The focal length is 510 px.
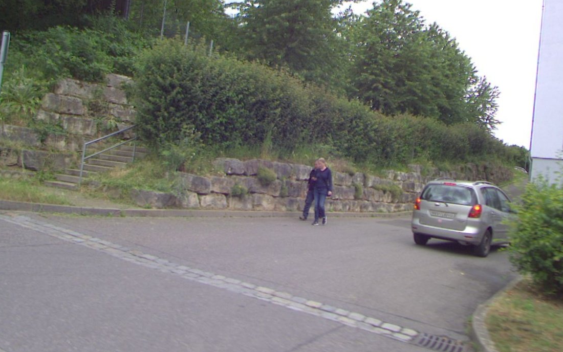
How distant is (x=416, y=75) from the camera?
34893 millimetres

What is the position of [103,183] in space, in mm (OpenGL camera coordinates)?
(-3954, -152, -11326)

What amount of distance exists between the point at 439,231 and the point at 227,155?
5721 millimetres

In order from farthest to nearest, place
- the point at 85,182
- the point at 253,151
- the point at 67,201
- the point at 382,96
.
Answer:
the point at 382,96, the point at 253,151, the point at 85,182, the point at 67,201

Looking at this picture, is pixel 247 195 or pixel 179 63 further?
pixel 247 195

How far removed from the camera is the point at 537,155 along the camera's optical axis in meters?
25.1

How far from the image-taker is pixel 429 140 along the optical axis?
1115 inches

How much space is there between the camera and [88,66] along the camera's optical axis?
1487cm

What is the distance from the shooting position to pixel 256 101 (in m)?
14.0

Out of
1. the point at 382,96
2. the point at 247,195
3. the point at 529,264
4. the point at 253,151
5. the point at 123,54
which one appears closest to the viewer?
the point at 529,264

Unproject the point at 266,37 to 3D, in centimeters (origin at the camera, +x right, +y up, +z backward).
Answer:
(-68, 631, -2350)

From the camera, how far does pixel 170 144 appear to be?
40.1 feet

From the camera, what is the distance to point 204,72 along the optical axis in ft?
40.6

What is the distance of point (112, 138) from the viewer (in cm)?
1456

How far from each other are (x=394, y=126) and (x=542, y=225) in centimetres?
1773

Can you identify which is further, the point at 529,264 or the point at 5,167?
the point at 5,167

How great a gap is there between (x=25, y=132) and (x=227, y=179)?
5067 millimetres

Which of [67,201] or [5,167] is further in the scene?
[5,167]

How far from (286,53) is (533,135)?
13146 millimetres

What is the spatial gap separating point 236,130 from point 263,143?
141cm

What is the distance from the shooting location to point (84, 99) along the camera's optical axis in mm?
14101

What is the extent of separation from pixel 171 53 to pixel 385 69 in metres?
25.3

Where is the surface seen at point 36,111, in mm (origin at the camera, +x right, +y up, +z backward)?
(-6201, 1581, -12868)
